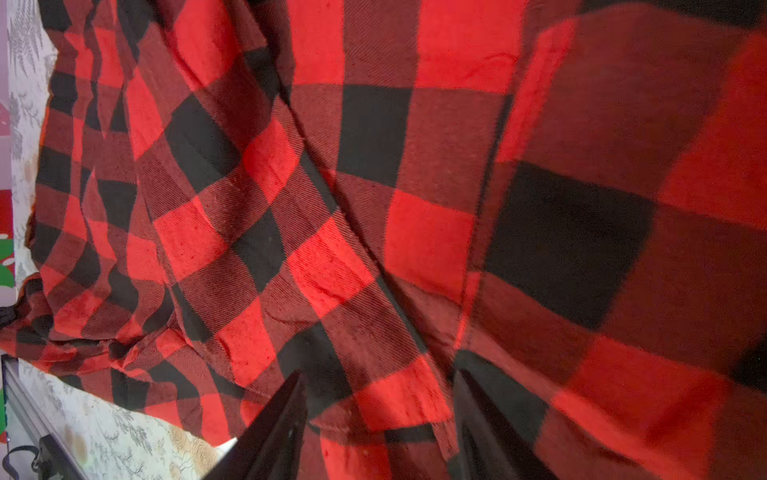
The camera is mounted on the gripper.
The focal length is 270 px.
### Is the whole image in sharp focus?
No, parts are blurry

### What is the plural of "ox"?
Oxen

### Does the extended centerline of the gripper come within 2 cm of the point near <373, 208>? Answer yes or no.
no

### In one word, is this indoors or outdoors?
Indoors

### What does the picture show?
A close view of red and black checked fabric lying on a pale, mottled surface, with two dark gripper fingers at the bottom edge.

